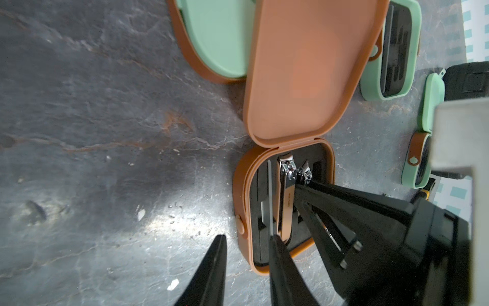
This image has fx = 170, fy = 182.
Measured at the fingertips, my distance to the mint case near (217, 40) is 10.3 cm.
